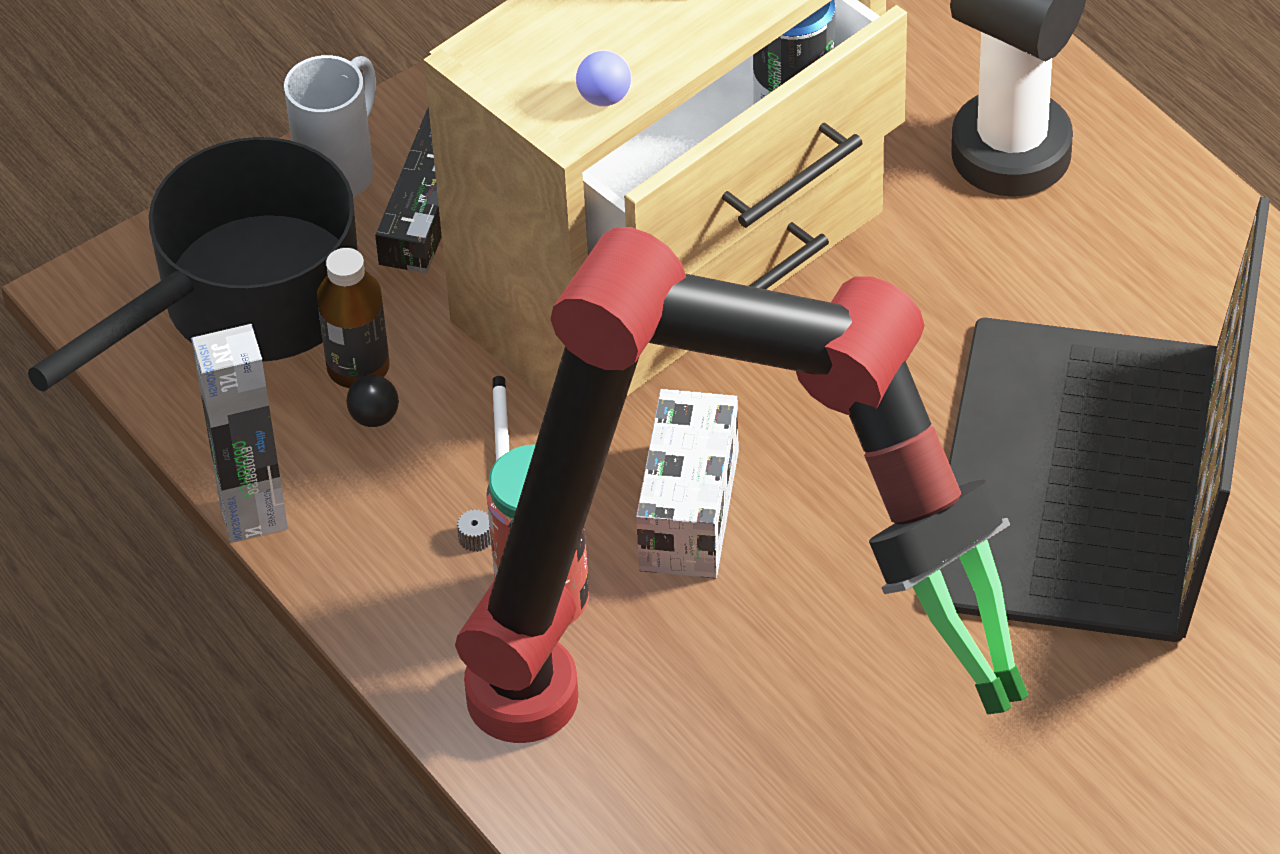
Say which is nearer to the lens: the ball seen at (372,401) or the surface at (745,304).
surface at (745,304)
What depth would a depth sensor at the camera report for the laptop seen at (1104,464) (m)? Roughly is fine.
3.4
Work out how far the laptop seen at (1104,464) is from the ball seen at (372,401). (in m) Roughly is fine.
0.6
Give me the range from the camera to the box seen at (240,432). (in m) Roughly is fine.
3.3
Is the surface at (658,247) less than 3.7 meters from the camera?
yes
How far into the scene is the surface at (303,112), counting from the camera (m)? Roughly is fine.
3.6
